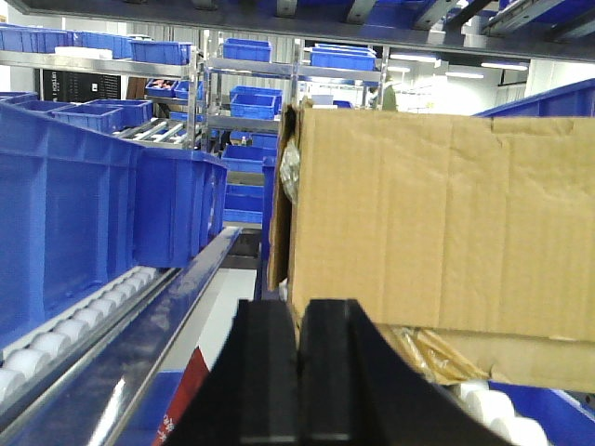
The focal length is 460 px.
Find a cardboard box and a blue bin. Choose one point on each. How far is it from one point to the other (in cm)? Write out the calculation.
Cardboard box: at (451, 222), depth ≈ 32.5 cm
Blue bin: at (180, 192), depth ≈ 62.9 cm
Difference across the image ≈ 26.9 cm
Depth difference = 62.9 - 32.5 = 30.4 cm
Total distance = √(difference across the image² + depth difference²) = √(26.9² + 30.4²) = 40.6 cm
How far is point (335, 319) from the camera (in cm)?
10.3
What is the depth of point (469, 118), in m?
0.33
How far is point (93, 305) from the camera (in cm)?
45.3
